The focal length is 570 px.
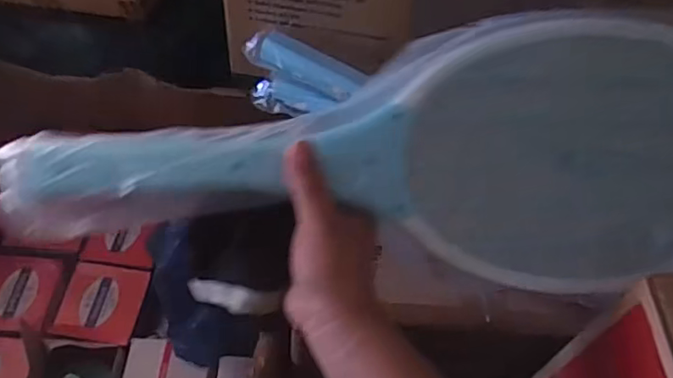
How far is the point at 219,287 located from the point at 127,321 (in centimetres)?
47.1

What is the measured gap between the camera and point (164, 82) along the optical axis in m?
0.92

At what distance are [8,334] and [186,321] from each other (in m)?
0.28

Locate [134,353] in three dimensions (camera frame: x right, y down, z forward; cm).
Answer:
(-28.8, 23.6, 81.1)

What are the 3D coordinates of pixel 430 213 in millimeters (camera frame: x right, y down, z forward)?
(68, 18, 417)

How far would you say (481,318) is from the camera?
577 mm

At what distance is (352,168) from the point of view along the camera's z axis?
0.40 m

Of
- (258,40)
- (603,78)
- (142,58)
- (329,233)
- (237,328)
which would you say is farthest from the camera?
(142,58)

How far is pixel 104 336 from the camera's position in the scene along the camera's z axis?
2.702ft

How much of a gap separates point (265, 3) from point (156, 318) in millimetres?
504

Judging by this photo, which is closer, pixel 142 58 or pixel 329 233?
pixel 329 233

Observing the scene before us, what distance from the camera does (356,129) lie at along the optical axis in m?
0.40

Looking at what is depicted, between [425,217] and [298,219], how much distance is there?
3.72 inches

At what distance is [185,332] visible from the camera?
77.9cm

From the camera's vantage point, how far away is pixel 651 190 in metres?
0.45

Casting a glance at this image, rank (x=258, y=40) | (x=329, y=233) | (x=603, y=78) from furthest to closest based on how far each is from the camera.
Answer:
(x=258, y=40) > (x=603, y=78) > (x=329, y=233)

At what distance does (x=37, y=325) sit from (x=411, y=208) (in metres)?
0.67

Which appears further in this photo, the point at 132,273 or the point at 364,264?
the point at 132,273

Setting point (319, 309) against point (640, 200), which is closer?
point (319, 309)

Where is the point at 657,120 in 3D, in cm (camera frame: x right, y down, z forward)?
(24.6, -5.2, 44.1)

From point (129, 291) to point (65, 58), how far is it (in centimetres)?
40.3

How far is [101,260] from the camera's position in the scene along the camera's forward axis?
898 millimetres

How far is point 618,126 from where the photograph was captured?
443 millimetres
